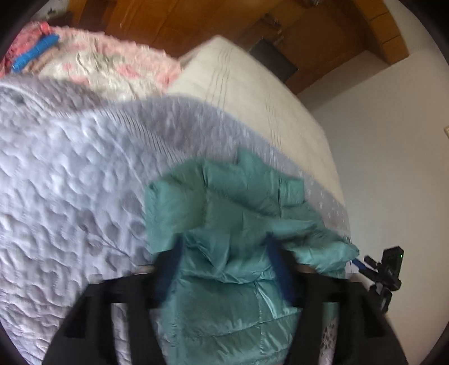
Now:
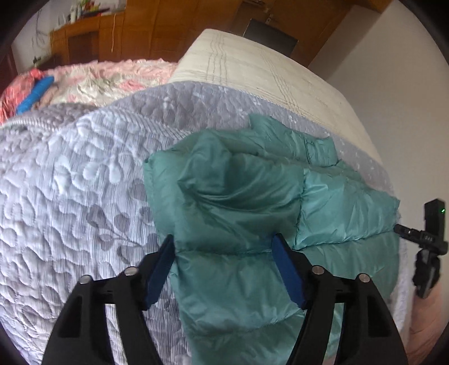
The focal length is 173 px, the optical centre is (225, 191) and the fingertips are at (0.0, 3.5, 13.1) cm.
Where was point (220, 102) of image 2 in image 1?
[215, 127]
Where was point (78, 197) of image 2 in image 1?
[72, 199]
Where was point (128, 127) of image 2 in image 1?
[130, 137]
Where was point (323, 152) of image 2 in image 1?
[293, 193]
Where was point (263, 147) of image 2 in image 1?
[245, 186]
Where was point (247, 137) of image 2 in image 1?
[234, 173]
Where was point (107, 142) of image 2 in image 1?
[108, 148]
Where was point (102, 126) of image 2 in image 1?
[106, 131]
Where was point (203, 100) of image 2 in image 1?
[201, 122]
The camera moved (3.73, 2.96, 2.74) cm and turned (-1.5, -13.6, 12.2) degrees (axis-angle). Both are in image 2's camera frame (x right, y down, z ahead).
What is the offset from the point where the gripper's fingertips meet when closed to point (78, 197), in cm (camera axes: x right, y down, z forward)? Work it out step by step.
In image 1: (72, 199)
Lens distortion: significant, but it mostly cancels in the depth
Corrected for the turn = (72, 199) rotated by (1.5, 13.6, -12.2) degrees = (137, 217)
Parallax in x = 137 - 78 = 59 px
Pixels from centre = 137 - 225 = -88 px
Depth = (focal length · move right - pixels from centre · move ahead) / parallax = (173 · 3.73 - (-88) · 2.74) / 59 = (645.29 - (-241.12)) / 59 = 886.41 / 59 = 15.0 cm
Right of the camera ≈ -17.4 cm
Down from the camera ≈ 0.7 cm
From the fingertips = (right, down, depth) - fingertips = (-17.4, 0.7, 15.0) - (0.0, 3.5, 13.1) = (-17.4, -2.8, 1.9) cm
Between the fingers? no
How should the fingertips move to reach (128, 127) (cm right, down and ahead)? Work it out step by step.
In image 1: (130, 137)
Lens distortion: too large to triangulate
Estimated depth ≈ 18.3 cm
Right of the camera ≈ -12.4 cm
Down from the camera ≈ -8.0 cm
From the fingertips = (right, down, depth) - fingertips = (-12.4, -8.0, 18.3) - (0.0, 3.5, 13.1) = (-12.4, -11.5, 5.2) cm
Between the fingers? no
